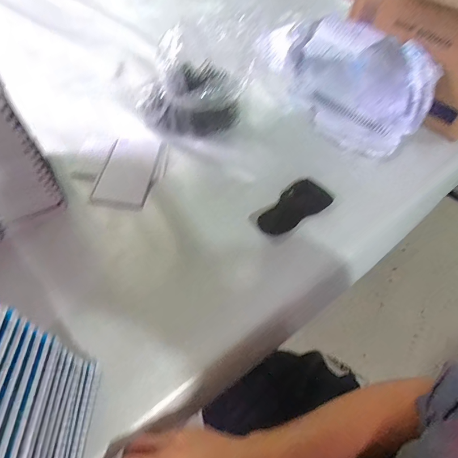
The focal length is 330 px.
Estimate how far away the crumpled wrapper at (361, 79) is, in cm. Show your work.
Endpoints: (271, 31), (393, 153)
True size ≈ 29.9 cm
Size in the image = √((393 - 271)² + (153 - 31)²) = 173 px
Distance = focal length · true size / size in the image = 330 · 29.9 / 173 = 57.0 cm
